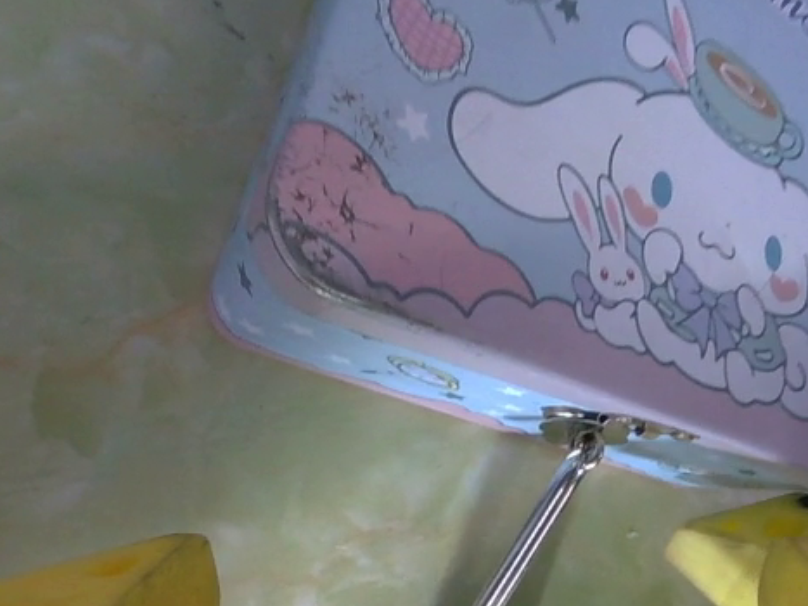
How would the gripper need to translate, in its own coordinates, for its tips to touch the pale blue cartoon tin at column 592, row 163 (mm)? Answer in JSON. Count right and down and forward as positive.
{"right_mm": 20, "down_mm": -34, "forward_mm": 60}
